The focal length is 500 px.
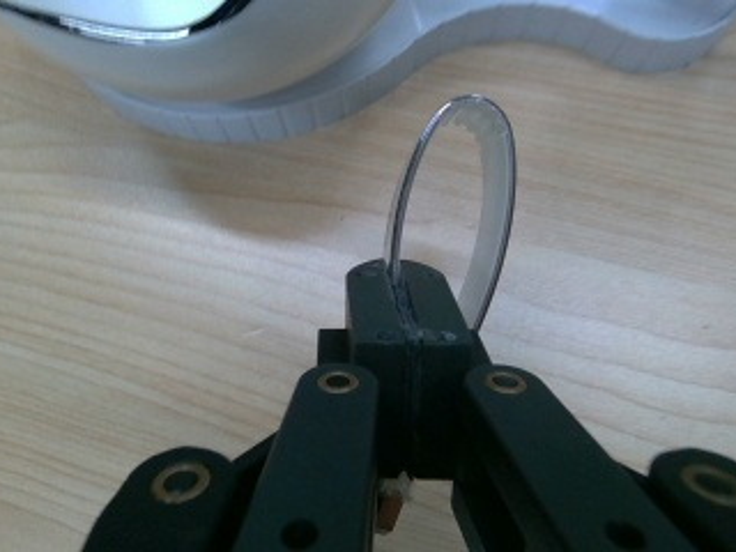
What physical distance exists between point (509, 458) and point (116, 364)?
0.136 m

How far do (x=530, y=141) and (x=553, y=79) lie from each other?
25 millimetres

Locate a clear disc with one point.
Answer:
(451,208)

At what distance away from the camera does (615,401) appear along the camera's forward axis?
0.146 metres

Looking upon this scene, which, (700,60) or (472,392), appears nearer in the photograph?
(472,392)

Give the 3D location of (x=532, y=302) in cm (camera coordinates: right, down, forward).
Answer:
(5.0, 0.8, 15.4)

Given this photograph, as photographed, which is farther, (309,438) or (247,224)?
(247,224)

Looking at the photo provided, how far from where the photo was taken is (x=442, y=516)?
139mm

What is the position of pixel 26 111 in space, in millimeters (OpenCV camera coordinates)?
(-127, -61, 180)

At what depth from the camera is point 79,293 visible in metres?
0.161

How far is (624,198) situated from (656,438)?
72 mm

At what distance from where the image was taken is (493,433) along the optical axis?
0.064 m

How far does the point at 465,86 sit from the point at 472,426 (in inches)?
5.30

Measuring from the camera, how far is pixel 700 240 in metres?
0.157

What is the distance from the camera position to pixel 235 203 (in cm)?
16.7

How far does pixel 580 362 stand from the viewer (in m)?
0.149

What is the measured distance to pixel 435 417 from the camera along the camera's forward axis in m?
0.082

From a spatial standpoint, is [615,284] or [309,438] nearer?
[309,438]
